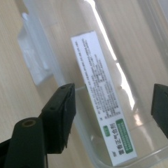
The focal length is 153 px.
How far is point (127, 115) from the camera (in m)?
0.255
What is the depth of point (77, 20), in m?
0.252
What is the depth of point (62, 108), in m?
0.074
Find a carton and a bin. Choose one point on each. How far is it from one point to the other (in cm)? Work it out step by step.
Carton: at (101, 94), depth ≈ 15.6 cm
Bin: at (147, 44), depth ≈ 26.0 cm
Difference across the image ≈ 11.2 cm
Depth difference = 26.0 - 15.6 = 10.4 cm
Distance = sqrt(difference across the image^2 + depth difference^2) = sqrt(11.2^2 + 10.4^2) = 15.3 cm
